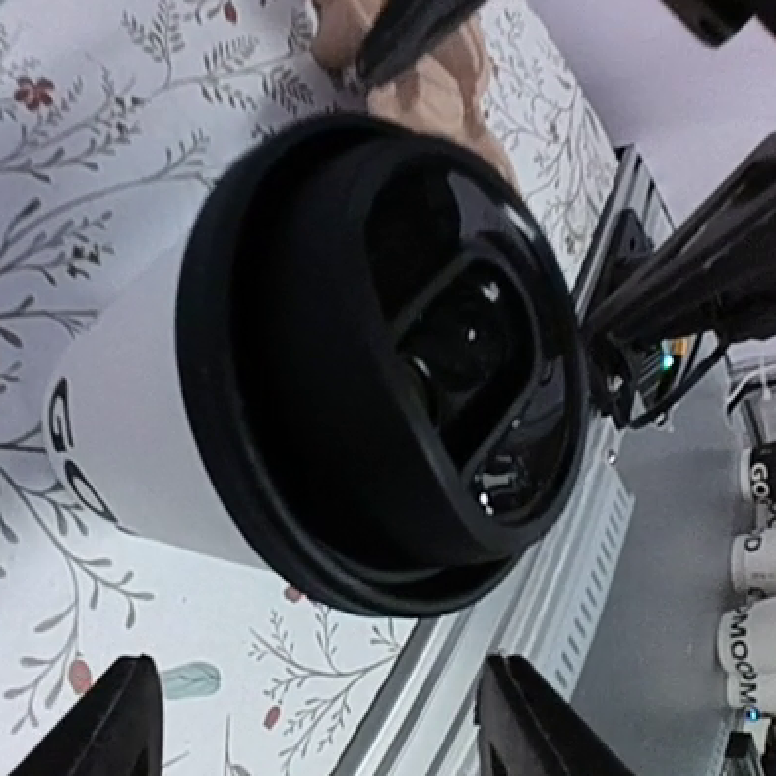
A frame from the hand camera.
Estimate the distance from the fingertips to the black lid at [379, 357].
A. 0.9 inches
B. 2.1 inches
B
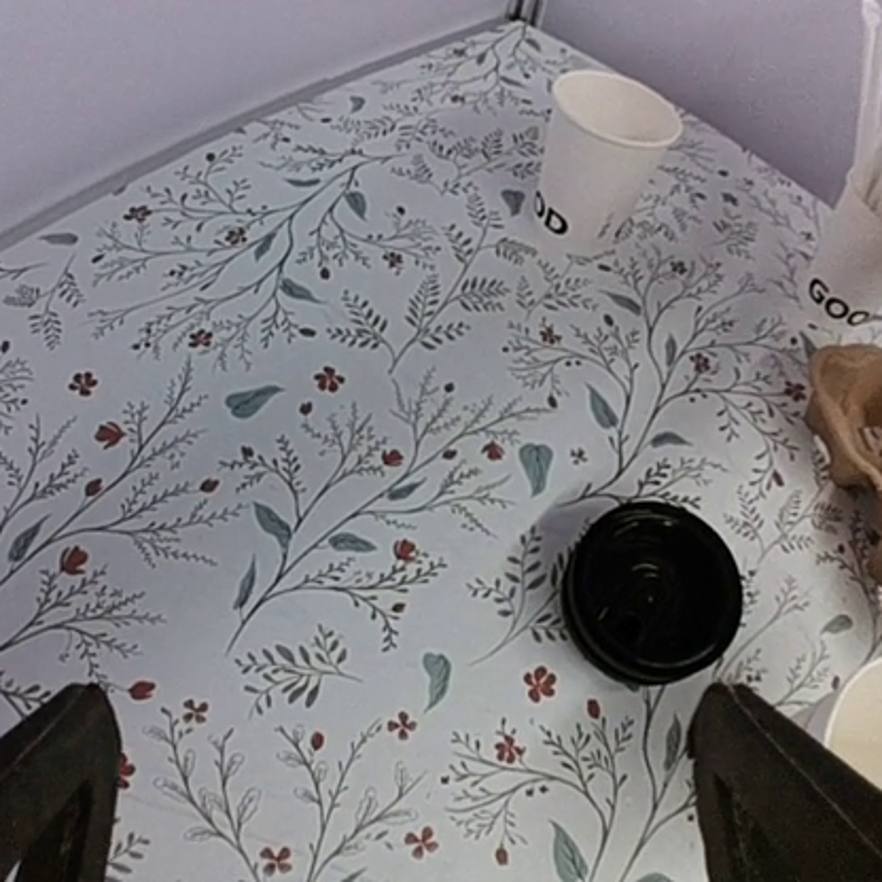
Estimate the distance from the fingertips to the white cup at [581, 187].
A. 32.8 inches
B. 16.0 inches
B
